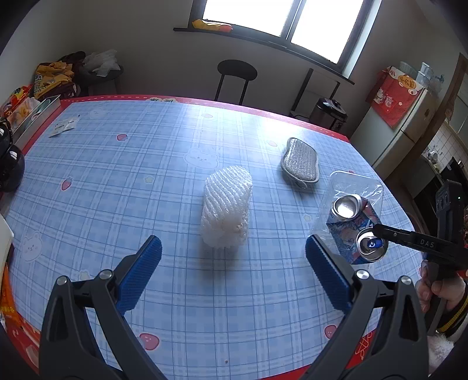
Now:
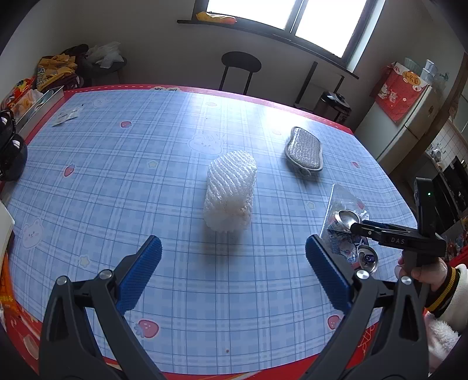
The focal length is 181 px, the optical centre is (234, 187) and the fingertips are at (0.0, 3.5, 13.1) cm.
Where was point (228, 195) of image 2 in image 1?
[224, 213]
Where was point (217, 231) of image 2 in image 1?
[214, 247]
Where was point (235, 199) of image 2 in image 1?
[231, 217]
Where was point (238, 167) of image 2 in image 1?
[234, 184]
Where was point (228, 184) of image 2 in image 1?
[224, 202]
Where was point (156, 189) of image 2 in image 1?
[153, 205]
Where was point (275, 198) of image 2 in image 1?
[271, 212]
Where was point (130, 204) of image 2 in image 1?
[127, 220]
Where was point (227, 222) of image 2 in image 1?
[224, 239]
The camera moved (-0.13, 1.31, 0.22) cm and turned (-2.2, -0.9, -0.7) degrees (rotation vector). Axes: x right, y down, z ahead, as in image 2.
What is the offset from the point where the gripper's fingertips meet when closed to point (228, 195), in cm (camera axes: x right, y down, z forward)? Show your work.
Match in image 1: (224, 213)
Lens distortion: small
Without the rotation = (224, 213) rotated by (2.2, 0.9, 0.7) degrees = (227, 206)
Parallax in y = 206 - 195 = 11 px
Pixels from centre = 206 - 187 = 19 px
Depth = (focal length * move down - pixels from centre * move ahead) / parallax = (181 * 1.31 - 19 * 0.22) / 11 = (237.11 - 4.18) / 11 = 232.93 / 11 = 21.2 cm
Right of the camera = (x - centre x) * depth / focal length = (228 - 234) * 21.2 / 181 = -0.7 cm
Down from the camera = (y - centre y) * depth / focal length = (195 - 187) * 21.2 / 181 = 0.9 cm
From the fingertips = (right, down, depth) - fingertips = (-0.7, 0.9, 21.2) - (0.0, 3.5, 13.1) = (-0.7, -2.6, 8.1) cm
If I closed now, would that point be between the fingertips? no
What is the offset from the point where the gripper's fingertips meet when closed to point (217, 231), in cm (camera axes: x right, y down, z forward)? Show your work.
Match in image 1: (214, 247)
Lens distortion: small
Without the rotation = (214, 247) rotated by (2.2, 0.9, 0.7) degrees = (216, 239)
Parallax in y = 239 - 231 = 8 px, too small to triangulate
Depth by eye: about 22.6 cm
Right of the camera = (x - centre x) * depth / focal length = (217 - 234) * 22.6 / 181 = -2.1 cm
Down from the camera = (y - centre y) * depth / focal length = (231 - 187) * 22.6 / 181 = 5.5 cm
From the fingertips = (right, down, depth) - fingertips = (-2.1, 5.5, 22.6) - (0.0, 3.5, 13.1) = (-2.1, 2.0, 9.5) cm
If I closed now, would that point be between the fingertips? no
